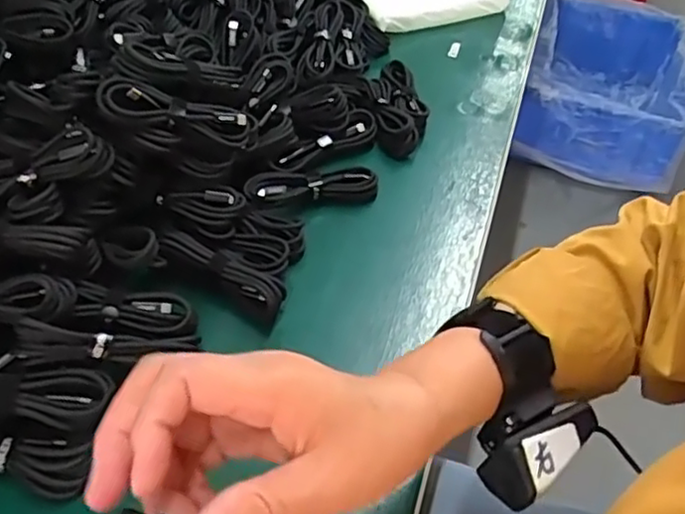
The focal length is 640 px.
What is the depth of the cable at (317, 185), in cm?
54.8
